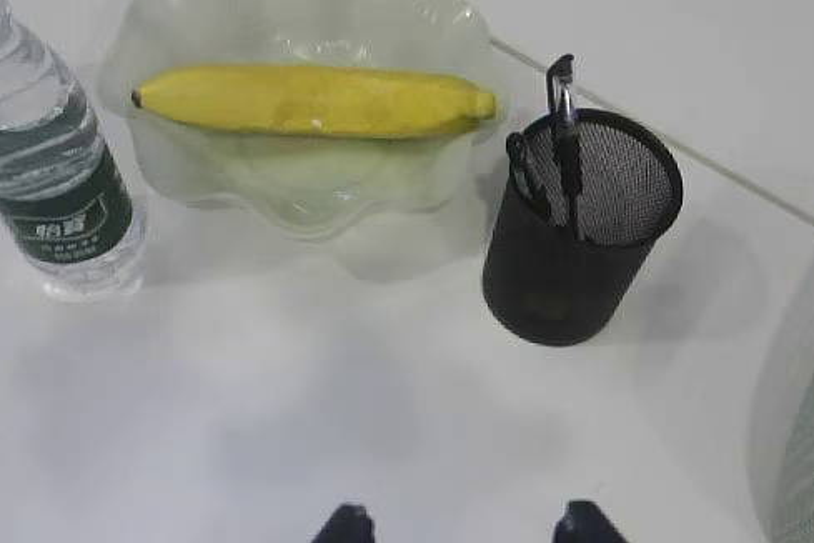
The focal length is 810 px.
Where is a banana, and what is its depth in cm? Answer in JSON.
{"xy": [268, 99], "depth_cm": 46.0}
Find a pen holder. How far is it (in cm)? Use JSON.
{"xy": [556, 282], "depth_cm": 39.4}
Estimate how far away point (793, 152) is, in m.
0.539
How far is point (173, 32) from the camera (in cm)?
47.7
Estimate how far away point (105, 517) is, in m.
0.386
